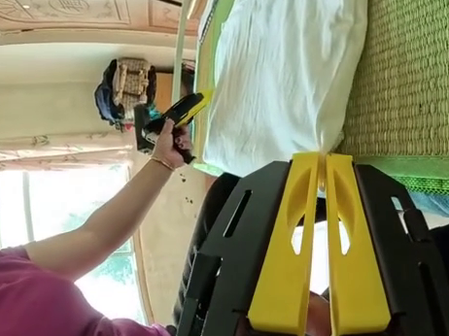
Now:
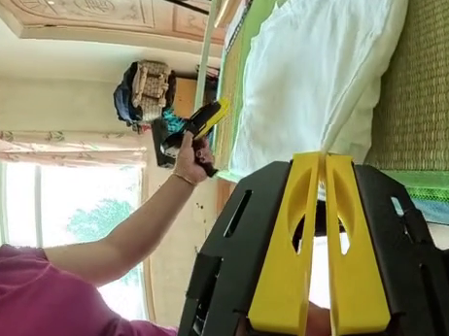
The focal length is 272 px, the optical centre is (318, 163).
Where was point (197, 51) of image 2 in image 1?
[173, 44]
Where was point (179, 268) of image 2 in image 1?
[171, 265]
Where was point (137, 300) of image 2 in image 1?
[135, 300]
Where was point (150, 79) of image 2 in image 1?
[130, 76]
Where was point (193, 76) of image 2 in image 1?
[171, 69]
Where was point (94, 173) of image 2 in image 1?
[81, 175]
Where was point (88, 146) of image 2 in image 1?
[73, 148]
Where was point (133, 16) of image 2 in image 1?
[108, 14]
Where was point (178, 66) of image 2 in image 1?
[157, 61]
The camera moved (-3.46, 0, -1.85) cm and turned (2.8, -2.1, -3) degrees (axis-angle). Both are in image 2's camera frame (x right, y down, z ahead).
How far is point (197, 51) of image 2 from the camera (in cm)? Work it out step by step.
In image 1: (173, 44)
Lens distortion: too large to triangulate
Depth by eye ≈ 203.3 cm
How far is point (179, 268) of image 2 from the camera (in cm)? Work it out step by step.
In image 1: (171, 265)
Lens distortion: too large to triangulate
Depth by eye ≈ 282.4 cm
